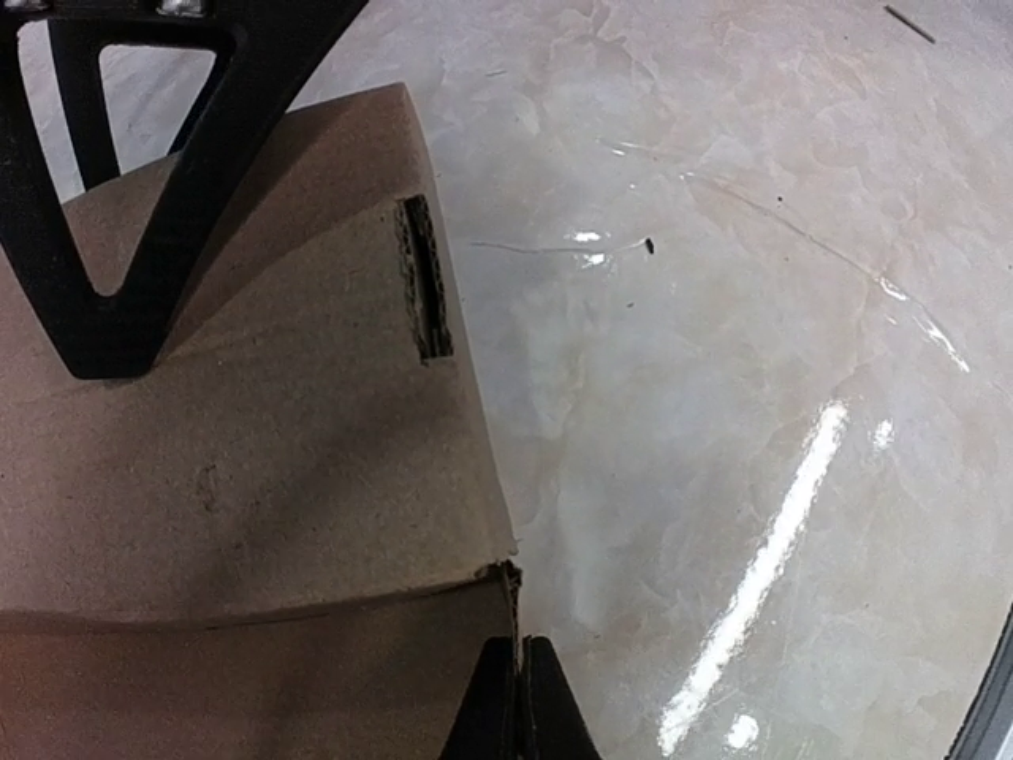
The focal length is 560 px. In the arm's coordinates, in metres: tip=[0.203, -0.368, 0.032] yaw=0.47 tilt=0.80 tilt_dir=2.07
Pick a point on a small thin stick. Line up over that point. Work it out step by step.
Small thin stick: pixel (926, 32)
Spot straight below the gripper: (518, 642)
Gap right in the image ≈ 0.210 m
Gap up in the image ≈ 0.237 m
Image right, in the arm's axes = (cos(yaw), sin(yaw)) = (cos(0.47), sin(0.47)) = (0.892, 0.453)
Image up, in the arm's axes = (-sin(yaw), cos(yaw)) = (-0.453, 0.892)
Move = gap right × image right + gap up × image up = 0.210 × (0.892, 0.453) + 0.237 × (-0.453, 0.892) = (0.080, 0.307) m
Target = tip + move = (0.203, -0.368) + (0.080, 0.307) = (0.283, -0.061) m
Distance to move = √(0.080² + 0.307²) = 0.317 m
Lined up before the move (within 0.02 m)? 0.317 ≥ 0.02, so no
